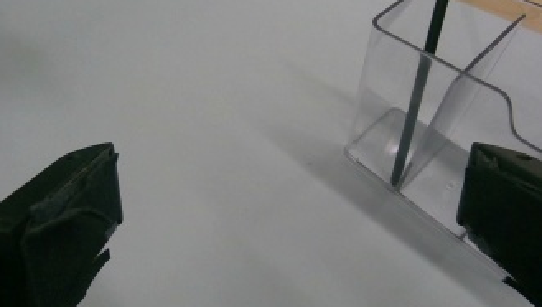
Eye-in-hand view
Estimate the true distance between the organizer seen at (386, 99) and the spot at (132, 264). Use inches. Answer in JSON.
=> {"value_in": 6.5}
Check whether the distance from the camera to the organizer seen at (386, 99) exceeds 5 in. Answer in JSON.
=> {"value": true}
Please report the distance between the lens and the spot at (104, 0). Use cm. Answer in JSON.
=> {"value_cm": 34.9}
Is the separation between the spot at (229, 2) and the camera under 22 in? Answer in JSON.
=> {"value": true}
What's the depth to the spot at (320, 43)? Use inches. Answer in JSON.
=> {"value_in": 11.9}
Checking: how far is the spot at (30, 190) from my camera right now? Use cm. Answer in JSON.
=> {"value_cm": 6.5}
